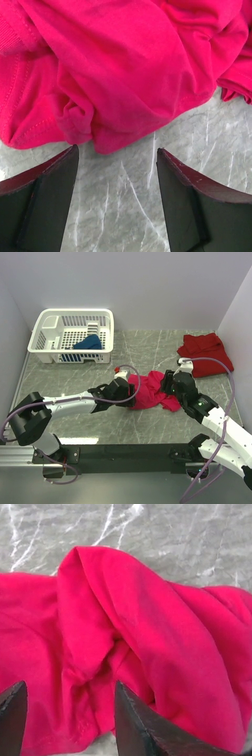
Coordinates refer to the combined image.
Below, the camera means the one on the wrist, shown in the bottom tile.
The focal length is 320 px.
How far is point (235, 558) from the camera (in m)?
0.305
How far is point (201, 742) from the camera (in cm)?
8.1
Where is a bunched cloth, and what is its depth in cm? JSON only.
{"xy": [98, 628], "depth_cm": 28.0}
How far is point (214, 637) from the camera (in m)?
0.274
